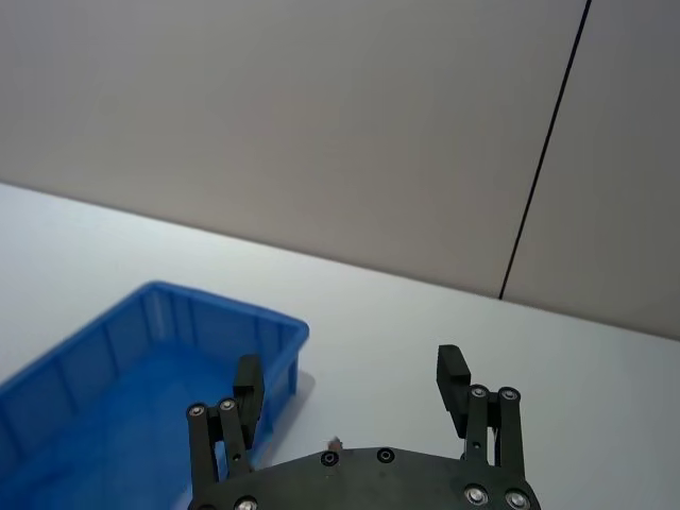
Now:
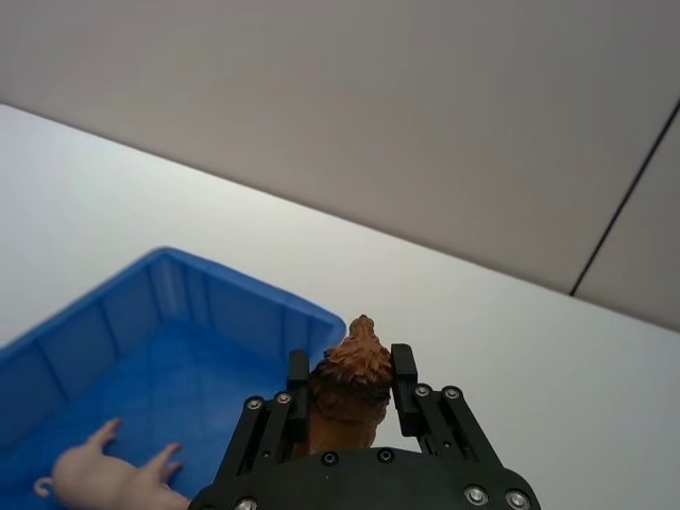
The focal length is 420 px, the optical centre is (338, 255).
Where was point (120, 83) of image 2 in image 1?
[98, 150]
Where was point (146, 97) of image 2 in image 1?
[121, 161]
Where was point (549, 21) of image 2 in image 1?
[444, 87]
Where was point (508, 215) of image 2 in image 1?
[437, 236]
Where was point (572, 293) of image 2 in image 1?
[500, 297]
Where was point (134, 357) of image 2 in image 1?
[131, 375]
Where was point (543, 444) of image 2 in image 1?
hidden
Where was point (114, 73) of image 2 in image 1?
[92, 143]
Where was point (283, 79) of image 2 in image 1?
[243, 139]
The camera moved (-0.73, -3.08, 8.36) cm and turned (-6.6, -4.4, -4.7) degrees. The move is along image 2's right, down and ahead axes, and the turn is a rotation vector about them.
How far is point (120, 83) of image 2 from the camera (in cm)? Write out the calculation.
In image 1: (98, 150)
Lens distortion: small
Corrected for the turn = (98, 150) rotated by (6.6, 4.4, 4.7) degrees = (142, 84)
Shift in x = 142 - 120 = 22 px
Pixels from centre = 142 - 338 = -196 px
Depth = (focal length * move right - pixels from centre * move ahead) / shift = (420 * (-0.73) - (-196) * 8.36) / 22 = (-306.6 - (-1638.56)) / 22 = 1331.96 / 22 = 60.5 cm
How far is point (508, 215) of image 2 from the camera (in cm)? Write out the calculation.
In image 1: (437, 236)
Lens distortion: small
Corrected for the turn = (437, 236) rotated by (6.6, 4.4, 4.7) degrees = (476, 196)
Shift in x = 476 - 508 = -32 px
Pixels from centre = 476 - 338 = 138 px
Depth = (focal length * move right - pixels from centre * move ahead) / shift = (420 * (-0.73) - 138 * 8.36) / (-32) = (-306.6 - 1153.68) / (-32) = -1460.28 / (-32) = 45.6 cm
